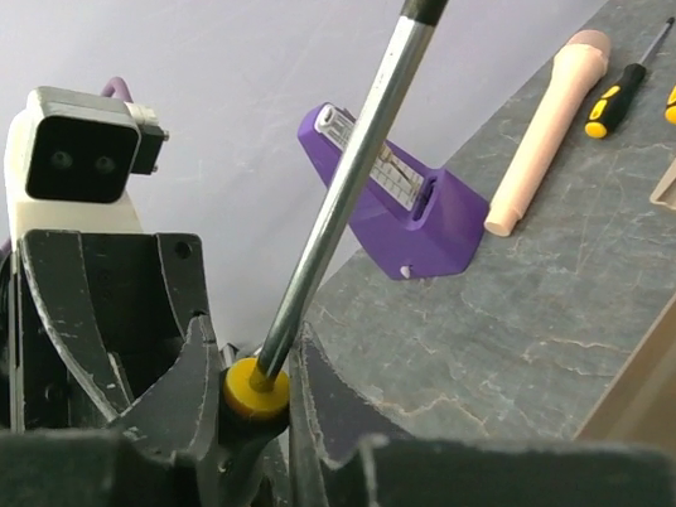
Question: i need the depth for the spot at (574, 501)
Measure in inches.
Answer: I'd estimate 1.3 inches.

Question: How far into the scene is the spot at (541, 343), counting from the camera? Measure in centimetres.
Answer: 44.0 centimetres.

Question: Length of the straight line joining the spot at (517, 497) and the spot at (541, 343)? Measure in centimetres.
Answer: About 43.5 centimetres, straight-line.

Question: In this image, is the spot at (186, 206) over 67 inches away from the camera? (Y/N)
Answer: N

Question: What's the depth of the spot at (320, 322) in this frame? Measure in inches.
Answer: Roughly 26.0 inches from the viewpoint.

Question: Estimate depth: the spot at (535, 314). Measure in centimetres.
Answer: 46.0 centimetres.

